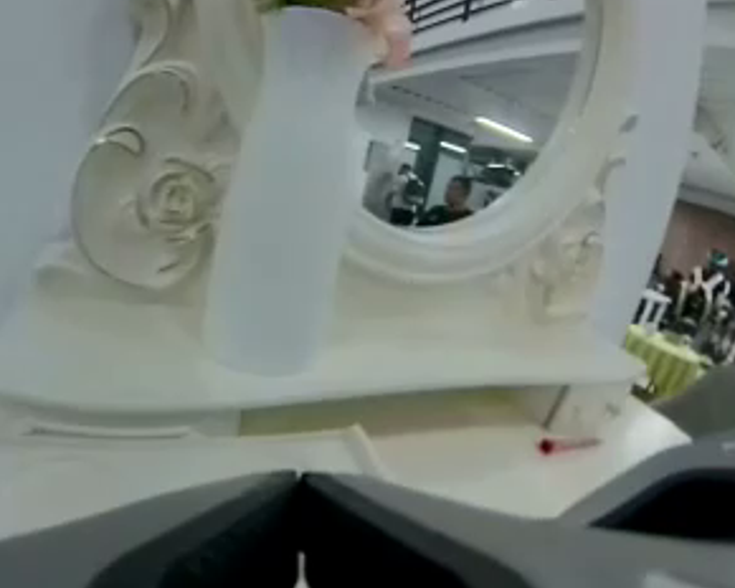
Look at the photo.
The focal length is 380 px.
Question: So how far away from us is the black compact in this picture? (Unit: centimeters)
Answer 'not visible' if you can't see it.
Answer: not visible

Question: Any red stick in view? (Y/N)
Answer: Y.

